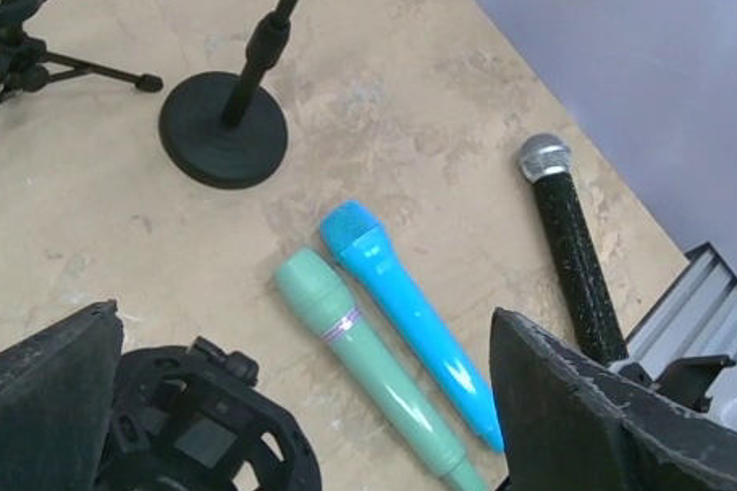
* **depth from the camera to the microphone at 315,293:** 0.52 meters
